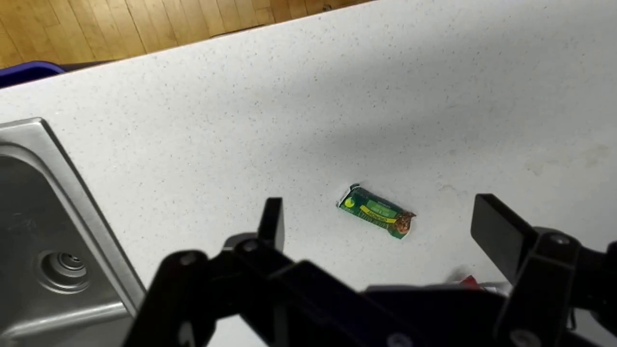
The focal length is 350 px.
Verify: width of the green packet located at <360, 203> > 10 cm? No.
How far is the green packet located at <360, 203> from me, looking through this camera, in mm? About 530 mm.
